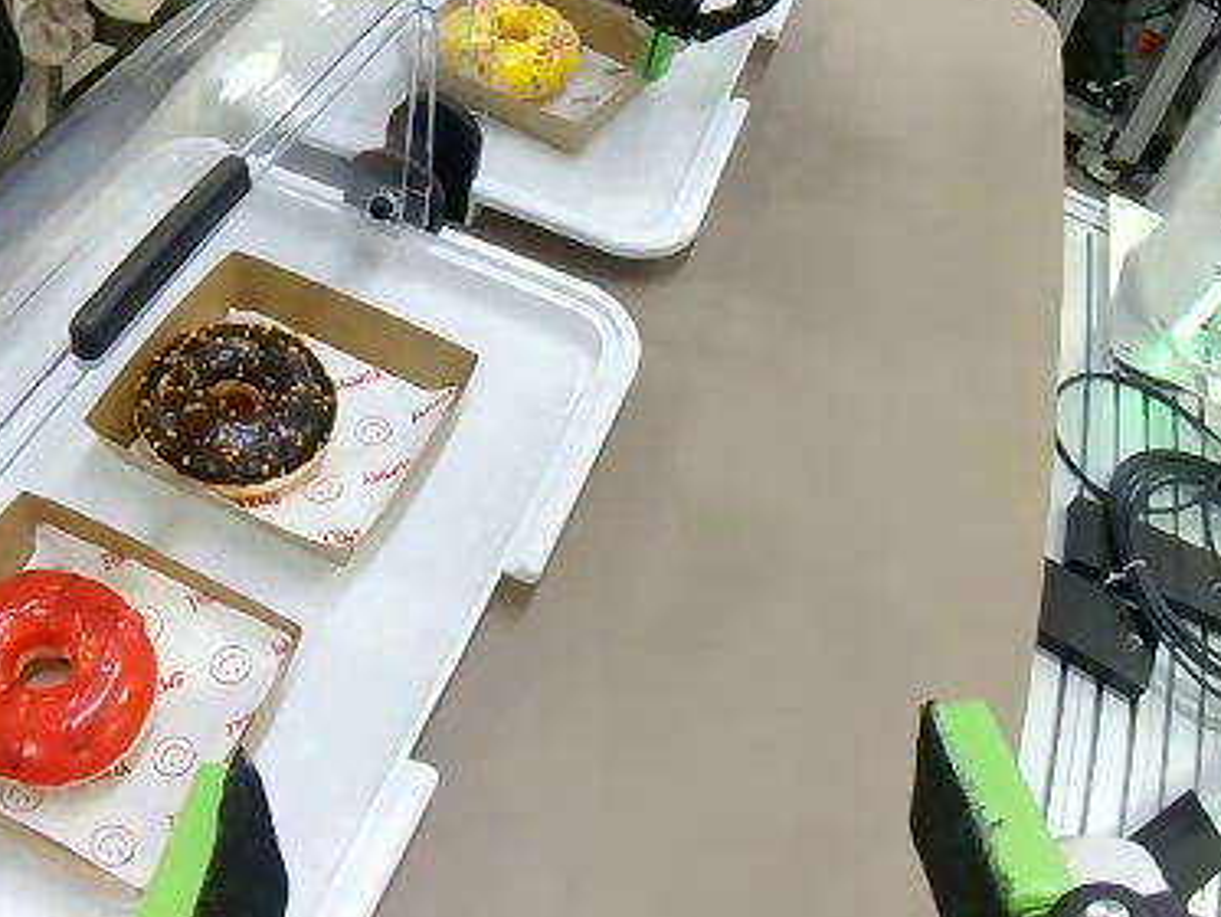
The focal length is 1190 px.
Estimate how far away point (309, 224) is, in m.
0.635
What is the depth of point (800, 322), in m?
0.664
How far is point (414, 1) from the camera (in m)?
0.494
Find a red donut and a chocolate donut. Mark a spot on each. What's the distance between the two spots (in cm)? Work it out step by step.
Red donut: pixel (63, 735), depth ≈ 42.1 cm
Chocolate donut: pixel (237, 401), depth ≈ 53.6 cm
Offset in the image plane ≈ 13.6 cm
Depth offset = 53.6 - 42.1 = 11.5 cm
Total distance = √(offset in the image plane² + depth offset²) = √(13.6² + 11.5²) = 17.8 cm
